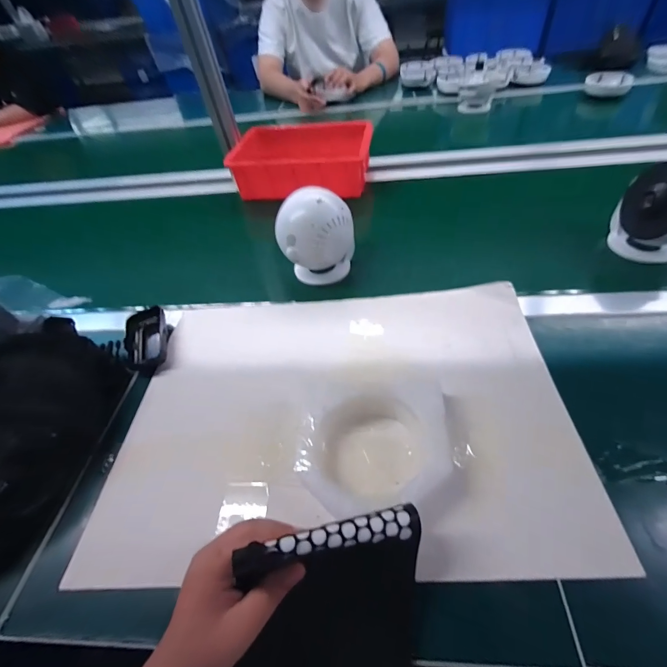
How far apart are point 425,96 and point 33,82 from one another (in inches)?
55.98

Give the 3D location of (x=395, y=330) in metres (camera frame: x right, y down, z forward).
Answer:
(0.086, -0.004, 0.456)

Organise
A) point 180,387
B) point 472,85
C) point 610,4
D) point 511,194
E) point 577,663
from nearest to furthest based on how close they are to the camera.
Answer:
point 577,663, point 180,387, point 511,194, point 472,85, point 610,4

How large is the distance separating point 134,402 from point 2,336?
175 millimetres

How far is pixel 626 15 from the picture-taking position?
64.14 inches

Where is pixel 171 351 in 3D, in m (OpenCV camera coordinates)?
(-0.218, 0.024, 0.469)

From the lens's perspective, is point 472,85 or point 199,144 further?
point 199,144

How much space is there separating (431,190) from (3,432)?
2.653 ft

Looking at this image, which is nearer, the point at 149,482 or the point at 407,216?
the point at 149,482

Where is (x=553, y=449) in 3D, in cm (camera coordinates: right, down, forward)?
(22.4, 11.7, 32.7)

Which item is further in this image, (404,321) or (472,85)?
(472,85)

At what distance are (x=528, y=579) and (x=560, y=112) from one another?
242.1cm

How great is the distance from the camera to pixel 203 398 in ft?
1.446

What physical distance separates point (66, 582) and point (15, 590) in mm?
41

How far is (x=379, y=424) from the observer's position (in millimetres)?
367

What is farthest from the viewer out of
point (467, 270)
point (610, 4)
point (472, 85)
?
point (610, 4)

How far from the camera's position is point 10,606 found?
0.977 feet

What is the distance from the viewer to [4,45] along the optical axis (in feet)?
4.031

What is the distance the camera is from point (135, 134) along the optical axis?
1.713 metres

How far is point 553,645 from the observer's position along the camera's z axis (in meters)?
0.239

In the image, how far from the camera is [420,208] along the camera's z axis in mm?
781

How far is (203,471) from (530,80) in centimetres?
136.3

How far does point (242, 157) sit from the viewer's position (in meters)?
0.699
